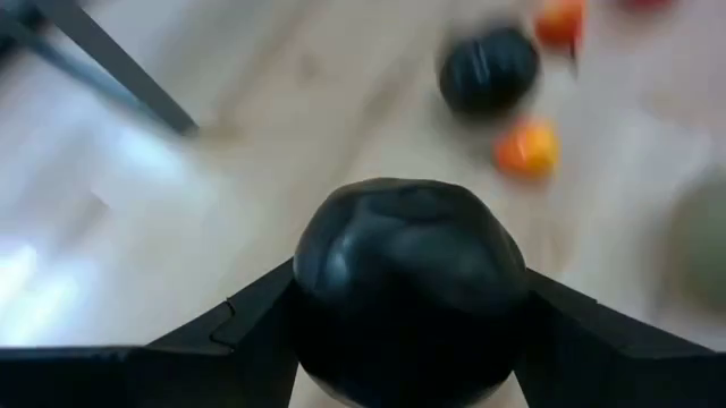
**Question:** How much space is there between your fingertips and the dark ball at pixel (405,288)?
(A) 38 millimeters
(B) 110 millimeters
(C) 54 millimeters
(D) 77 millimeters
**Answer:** A

